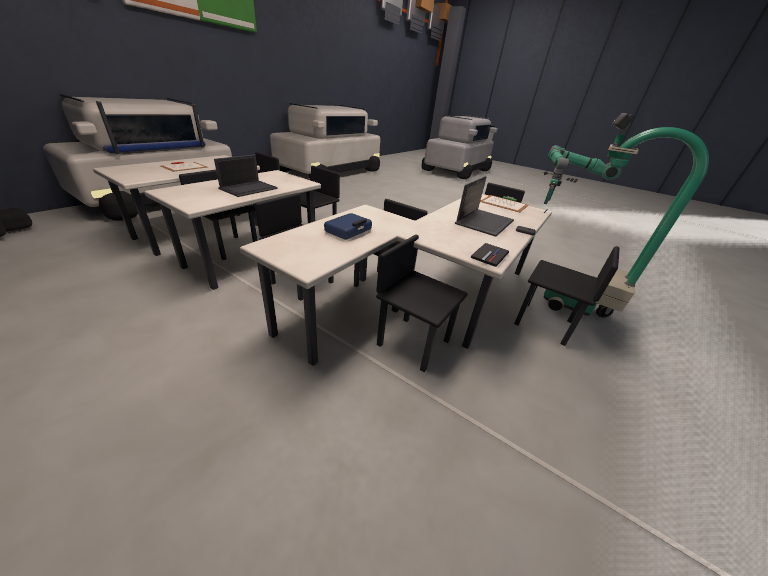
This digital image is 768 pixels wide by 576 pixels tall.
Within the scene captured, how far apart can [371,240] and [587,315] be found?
2165mm

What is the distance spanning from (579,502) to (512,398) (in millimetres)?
608

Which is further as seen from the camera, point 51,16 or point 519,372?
point 51,16

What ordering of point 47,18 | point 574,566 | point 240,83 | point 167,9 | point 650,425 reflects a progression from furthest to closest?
point 240,83, point 167,9, point 47,18, point 650,425, point 574,566

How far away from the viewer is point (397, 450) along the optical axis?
1634 mm

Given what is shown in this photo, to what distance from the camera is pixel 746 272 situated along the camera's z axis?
13.347 ft

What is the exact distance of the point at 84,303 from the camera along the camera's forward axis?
238.2cm

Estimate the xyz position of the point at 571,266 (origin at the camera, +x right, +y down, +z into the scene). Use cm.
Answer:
(232.3, -26.6, 373.6)

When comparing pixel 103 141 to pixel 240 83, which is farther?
pixel 240 83

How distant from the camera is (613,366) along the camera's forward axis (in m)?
2.326

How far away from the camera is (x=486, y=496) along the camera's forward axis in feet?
4.868

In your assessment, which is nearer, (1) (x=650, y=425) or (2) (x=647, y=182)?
(1) (x=650, y=425)

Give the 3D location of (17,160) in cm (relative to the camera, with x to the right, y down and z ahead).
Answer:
(-411.7, -143.2, 338.8)

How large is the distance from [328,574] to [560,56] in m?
10.960

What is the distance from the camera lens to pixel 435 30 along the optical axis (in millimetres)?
8299

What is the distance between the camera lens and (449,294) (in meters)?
2.104

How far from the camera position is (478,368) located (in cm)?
218.4

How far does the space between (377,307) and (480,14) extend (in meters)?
10.183

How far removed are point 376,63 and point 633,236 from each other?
6.620 m

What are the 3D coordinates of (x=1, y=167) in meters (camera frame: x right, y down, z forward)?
(-4.207, -1.325, 3.317)

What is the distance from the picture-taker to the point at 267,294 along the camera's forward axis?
2.032 meters

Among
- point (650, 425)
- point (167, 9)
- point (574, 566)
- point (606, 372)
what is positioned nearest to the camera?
point (574, 566)

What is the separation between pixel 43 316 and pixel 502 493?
3288 mm
